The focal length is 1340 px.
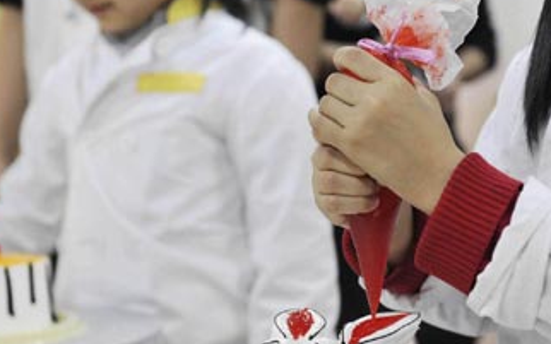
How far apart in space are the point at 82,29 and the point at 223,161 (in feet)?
2.05

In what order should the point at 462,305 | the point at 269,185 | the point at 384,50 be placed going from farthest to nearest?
the point at 269,185, the point at 462,305, the point at 384,50

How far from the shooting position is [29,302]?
1.43 meters

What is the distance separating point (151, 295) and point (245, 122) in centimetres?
22

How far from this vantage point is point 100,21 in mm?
1622

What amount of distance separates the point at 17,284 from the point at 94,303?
153mm

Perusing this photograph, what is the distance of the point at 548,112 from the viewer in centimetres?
100

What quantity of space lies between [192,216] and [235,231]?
0.05 metres

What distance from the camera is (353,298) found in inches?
73.5

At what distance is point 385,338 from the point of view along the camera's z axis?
0.88 meters

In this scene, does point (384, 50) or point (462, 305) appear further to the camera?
point (462, 305)

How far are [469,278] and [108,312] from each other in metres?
0.79

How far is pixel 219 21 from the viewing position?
1.63 m

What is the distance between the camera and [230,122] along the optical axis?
5.05 feet

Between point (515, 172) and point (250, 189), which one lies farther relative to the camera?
point (250, 189)

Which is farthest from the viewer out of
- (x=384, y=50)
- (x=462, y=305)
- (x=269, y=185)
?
(x=269, y=185)

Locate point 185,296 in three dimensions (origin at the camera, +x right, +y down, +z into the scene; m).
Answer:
(-0.10, 0.14, 1.52)

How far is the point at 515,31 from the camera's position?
9.87 feet

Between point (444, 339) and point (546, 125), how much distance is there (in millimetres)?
1229

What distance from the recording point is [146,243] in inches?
60.4

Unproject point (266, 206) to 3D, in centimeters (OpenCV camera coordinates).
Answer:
(-1, 4, 151)

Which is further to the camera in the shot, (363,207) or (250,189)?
(250,189)

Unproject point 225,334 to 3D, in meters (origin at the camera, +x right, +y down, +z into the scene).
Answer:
(-0.06, 0.19, 1.53)
